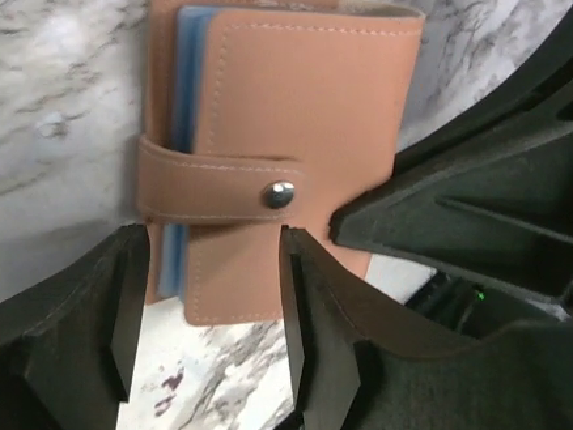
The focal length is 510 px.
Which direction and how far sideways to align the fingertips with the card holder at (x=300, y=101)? Right: 2.4 cm
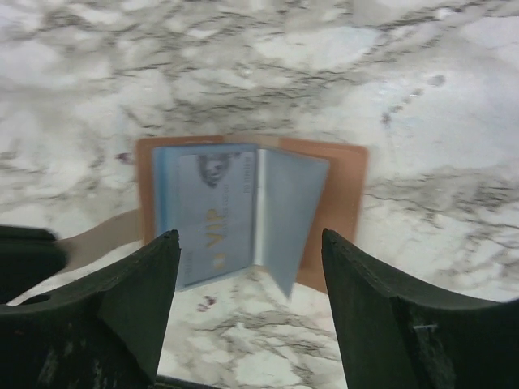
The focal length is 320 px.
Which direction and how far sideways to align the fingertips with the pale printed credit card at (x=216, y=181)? Left: 2.3 cm
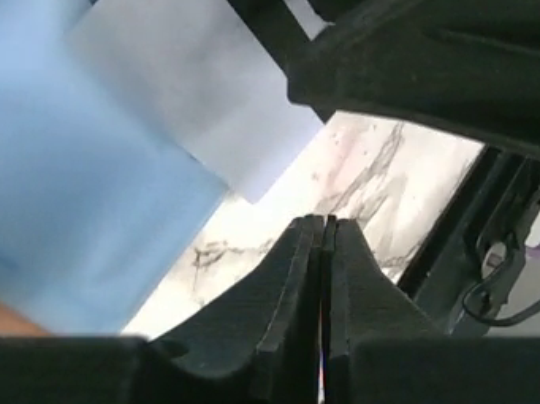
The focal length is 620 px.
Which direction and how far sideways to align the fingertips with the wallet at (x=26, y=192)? Left: 6.6 cm
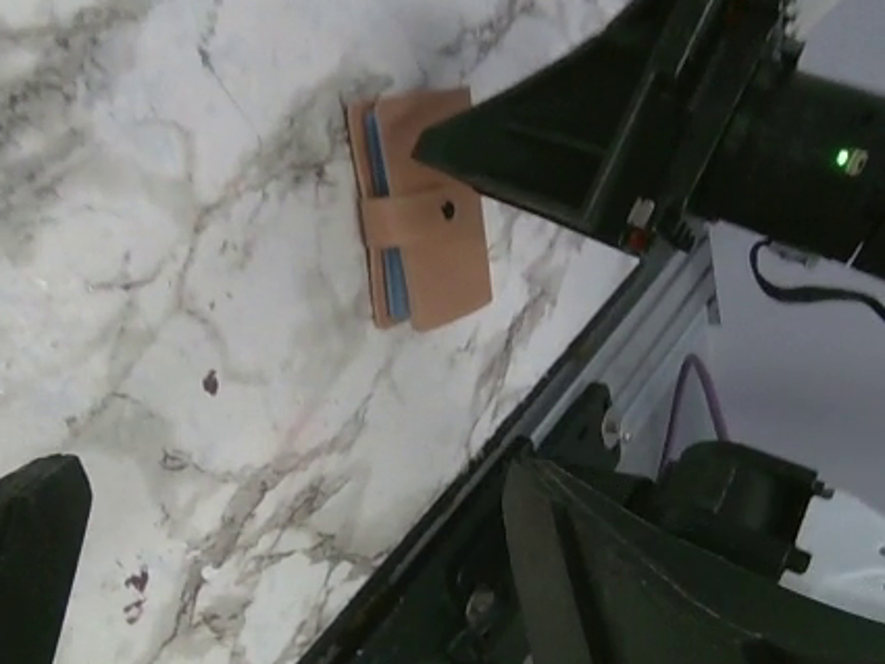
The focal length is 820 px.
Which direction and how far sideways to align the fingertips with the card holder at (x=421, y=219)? Right: 4.9 cm
